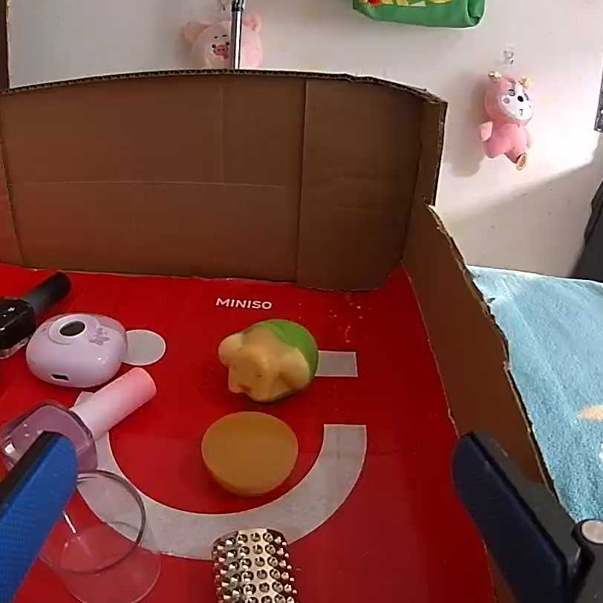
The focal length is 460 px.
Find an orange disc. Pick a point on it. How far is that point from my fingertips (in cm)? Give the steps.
Where the fingertips would meet: pixel (266, 430), depth ≈ 12.9 cm
Orange disc: pixel (251, 451), depth ≈ 16.8 cm
Forward = object depth - fingertip depth = 16.8 - 12.9 = 3.9 cm
Right of the fingertips ≈ -0.6 cm
Down from the fingertips ≈ 2.0 cm
Distance = √(forward² + right² + down²) = √(3.9² + (-0.6)² + 2.0²) = 4.4 cm
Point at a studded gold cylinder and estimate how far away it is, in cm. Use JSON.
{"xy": [255, 578], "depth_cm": 11.7}
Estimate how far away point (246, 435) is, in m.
0.174
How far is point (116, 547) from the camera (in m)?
0.144
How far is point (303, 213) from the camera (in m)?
0.274
